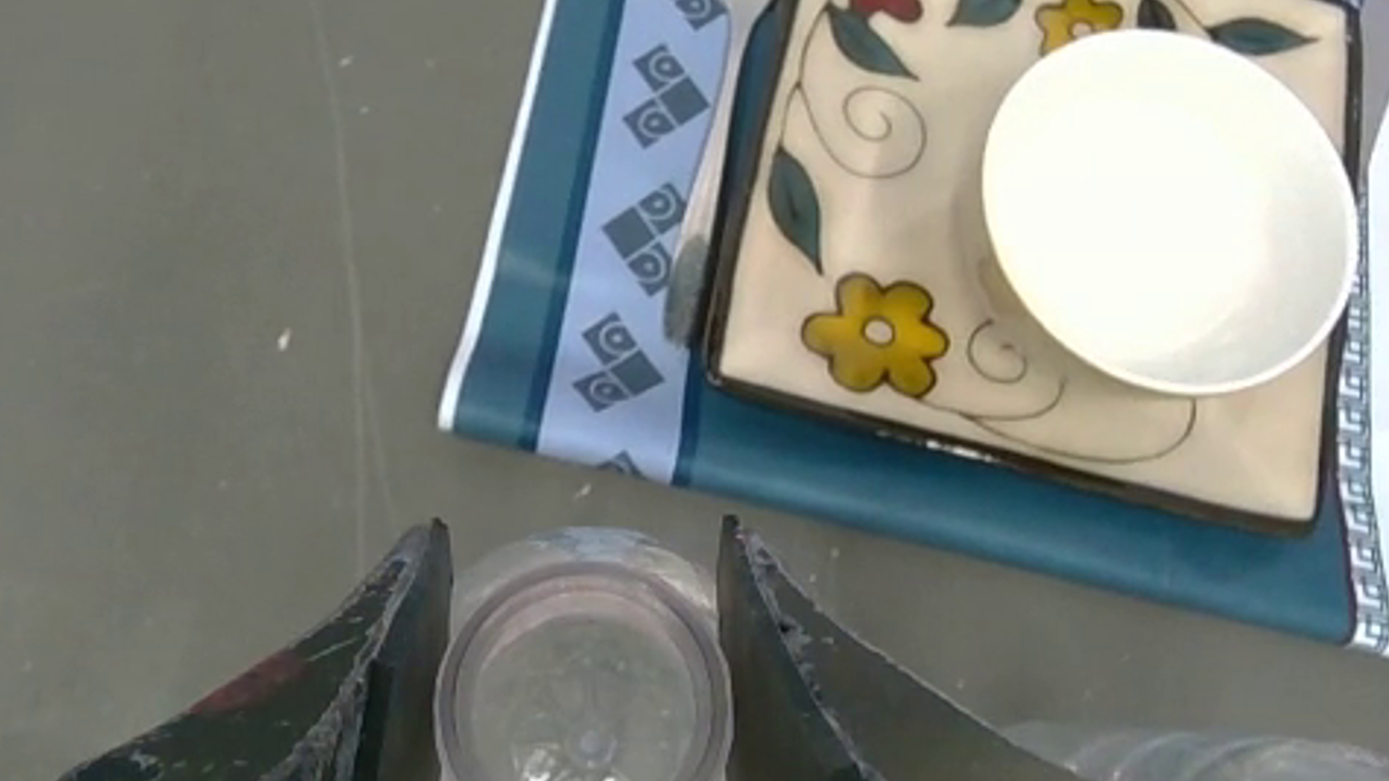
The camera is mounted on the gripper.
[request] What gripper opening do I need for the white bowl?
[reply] 116 mm
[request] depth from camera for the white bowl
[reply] 361 mm
